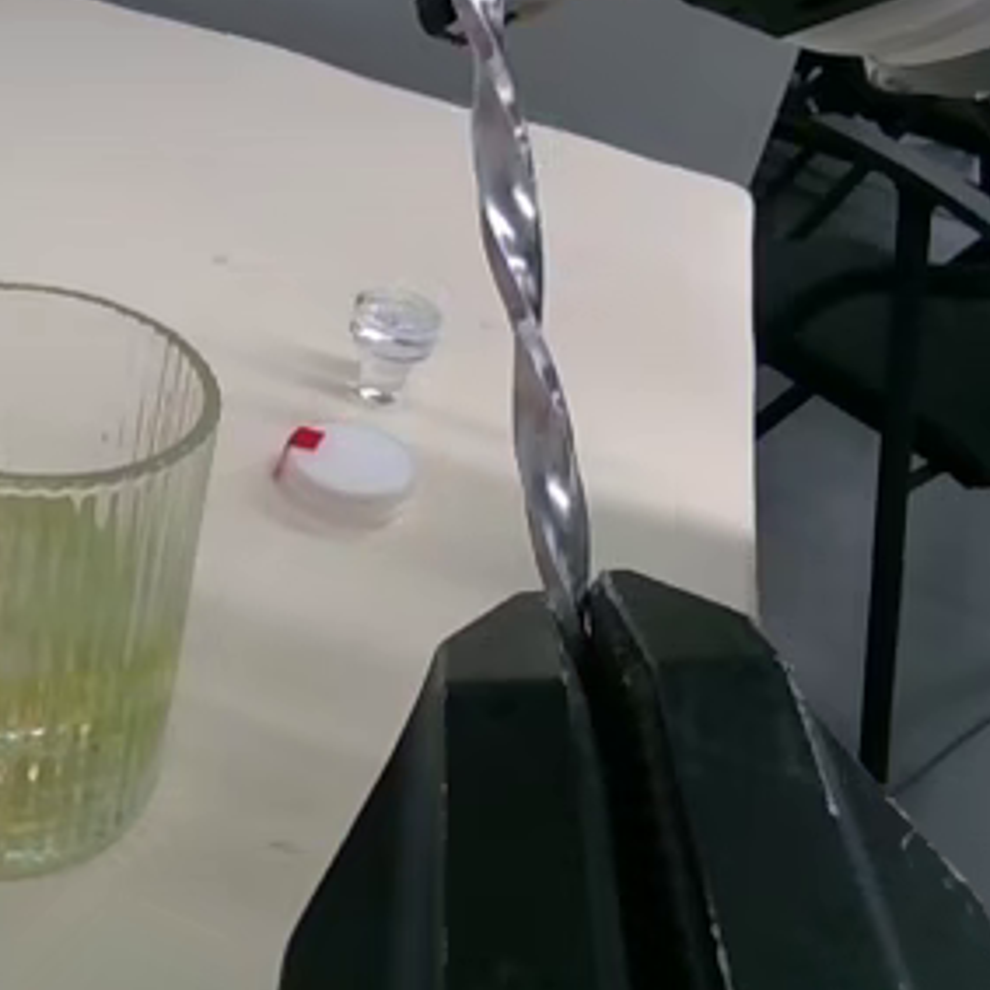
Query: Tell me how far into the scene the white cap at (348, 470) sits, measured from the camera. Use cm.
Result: Close to 40.4 centimetres.
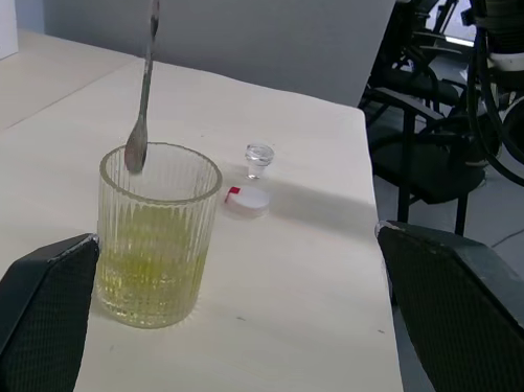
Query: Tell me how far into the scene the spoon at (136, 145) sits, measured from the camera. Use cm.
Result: Close to 24.8 centimetres.
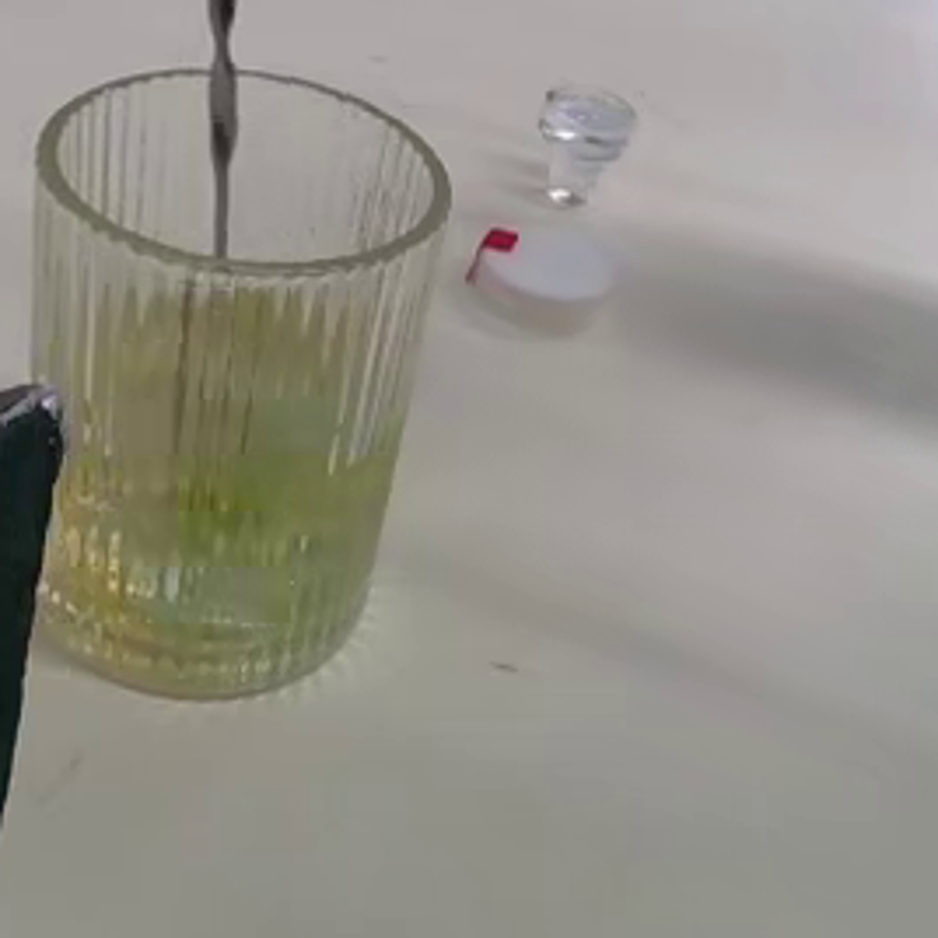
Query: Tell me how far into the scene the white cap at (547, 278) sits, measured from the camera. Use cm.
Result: Close to 38.7 centimetres.
